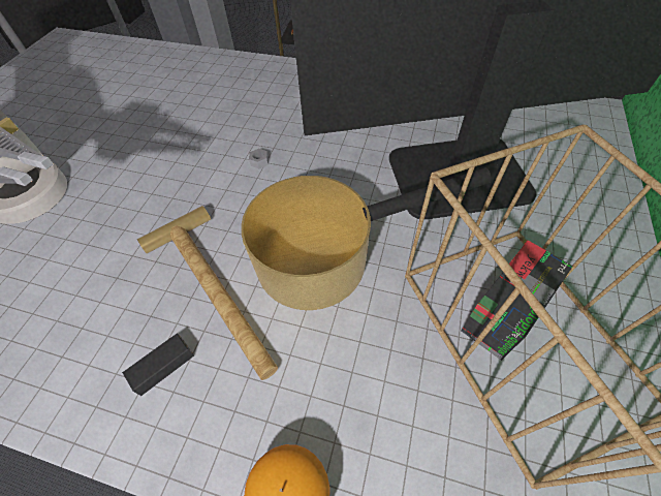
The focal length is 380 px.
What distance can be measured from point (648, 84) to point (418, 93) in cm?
35.8

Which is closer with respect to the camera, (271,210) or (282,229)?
(271,210)

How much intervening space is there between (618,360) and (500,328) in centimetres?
17.7

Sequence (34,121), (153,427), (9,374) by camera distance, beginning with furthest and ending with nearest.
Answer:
(34,121), (9,374), (153,427)

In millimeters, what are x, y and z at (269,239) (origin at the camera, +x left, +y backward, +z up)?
(97, -596, 14)

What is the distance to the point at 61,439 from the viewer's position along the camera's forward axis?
0.44 m

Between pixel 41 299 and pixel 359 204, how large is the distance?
480 mm

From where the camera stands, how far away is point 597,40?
492 millimetres

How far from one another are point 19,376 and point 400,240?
54.8 cm

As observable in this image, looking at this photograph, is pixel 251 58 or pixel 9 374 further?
pixel 251 58

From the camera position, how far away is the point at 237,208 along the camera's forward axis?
640 millimetres

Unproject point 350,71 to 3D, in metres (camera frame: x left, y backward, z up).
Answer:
(-0.025, -0.472, 0.219)

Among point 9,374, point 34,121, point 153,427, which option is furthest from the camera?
point 34,121

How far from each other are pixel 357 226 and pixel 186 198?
308 mm

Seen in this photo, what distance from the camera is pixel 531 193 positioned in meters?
0.63

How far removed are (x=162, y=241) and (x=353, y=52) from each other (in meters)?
0.39

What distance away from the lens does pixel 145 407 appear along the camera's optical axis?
1.509 feet

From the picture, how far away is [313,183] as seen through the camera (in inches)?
21.82

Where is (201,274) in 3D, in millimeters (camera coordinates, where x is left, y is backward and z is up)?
(182, -537, -37)

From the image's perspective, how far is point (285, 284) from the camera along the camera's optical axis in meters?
0.47

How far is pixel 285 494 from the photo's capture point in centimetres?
34.0

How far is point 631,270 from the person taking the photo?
425mm
